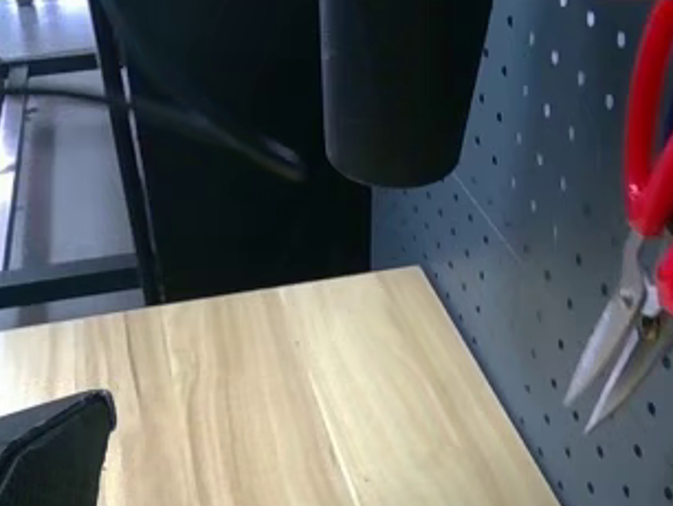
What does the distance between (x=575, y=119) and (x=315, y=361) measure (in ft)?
0.775

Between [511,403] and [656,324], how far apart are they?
22.3cm

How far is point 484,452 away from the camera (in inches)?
17.90

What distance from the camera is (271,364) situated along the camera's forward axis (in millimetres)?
525

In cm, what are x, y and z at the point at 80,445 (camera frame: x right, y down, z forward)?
(-2.8, 2.1, 9.4)

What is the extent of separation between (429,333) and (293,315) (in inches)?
3.54

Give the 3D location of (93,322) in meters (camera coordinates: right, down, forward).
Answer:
(-0.158, 0.046, 0.563)

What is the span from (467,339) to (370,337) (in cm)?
6.1

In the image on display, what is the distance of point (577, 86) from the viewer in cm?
34.8

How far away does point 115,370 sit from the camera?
1.699 feet

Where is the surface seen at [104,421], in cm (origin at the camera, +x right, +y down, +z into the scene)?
(-2.8, 2.0, 10.2)

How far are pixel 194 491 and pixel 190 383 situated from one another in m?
0.089

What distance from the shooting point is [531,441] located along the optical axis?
0.454 metres

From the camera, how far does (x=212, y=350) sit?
537mm

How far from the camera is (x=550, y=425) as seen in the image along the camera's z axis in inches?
16.78

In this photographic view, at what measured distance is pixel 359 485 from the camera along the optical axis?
0.436 m

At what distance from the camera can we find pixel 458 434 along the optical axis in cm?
46.6
